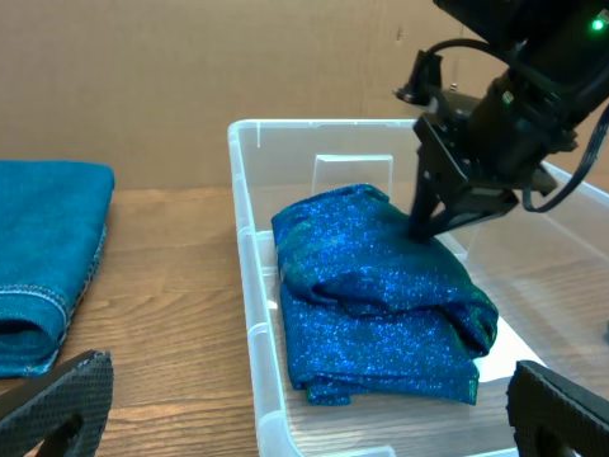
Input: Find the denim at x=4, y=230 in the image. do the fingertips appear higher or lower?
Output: Lower.
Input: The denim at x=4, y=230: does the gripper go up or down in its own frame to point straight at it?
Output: Down.
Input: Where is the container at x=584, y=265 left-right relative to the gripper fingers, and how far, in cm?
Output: 22.3 centimetres to the right.
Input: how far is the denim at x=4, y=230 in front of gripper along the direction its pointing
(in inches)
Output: About 10.2 inches.
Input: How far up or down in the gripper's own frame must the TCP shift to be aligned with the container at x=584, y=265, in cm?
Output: 10.0 centimetres down.
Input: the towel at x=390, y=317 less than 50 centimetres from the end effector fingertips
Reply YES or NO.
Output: YES.
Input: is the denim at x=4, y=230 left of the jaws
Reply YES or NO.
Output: YES.
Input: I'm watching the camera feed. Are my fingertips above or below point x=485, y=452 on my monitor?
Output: Above.
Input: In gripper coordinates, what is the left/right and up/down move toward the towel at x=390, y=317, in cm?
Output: 5.8 centimetres to the right, 11.3 centimetres down.
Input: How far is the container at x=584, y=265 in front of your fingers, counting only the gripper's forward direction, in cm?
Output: About 21.4 centimetres.
